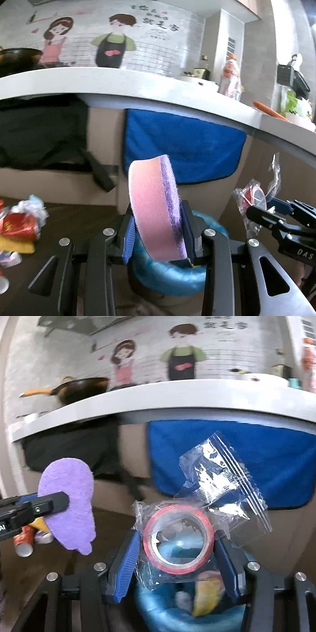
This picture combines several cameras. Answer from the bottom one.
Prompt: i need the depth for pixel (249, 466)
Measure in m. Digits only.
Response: 0.281

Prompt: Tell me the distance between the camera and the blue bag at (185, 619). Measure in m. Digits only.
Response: 0.182

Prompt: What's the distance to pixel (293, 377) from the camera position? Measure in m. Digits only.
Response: 0.409

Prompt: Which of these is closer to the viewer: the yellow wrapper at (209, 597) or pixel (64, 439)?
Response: yellow wrapper at (209, 597)

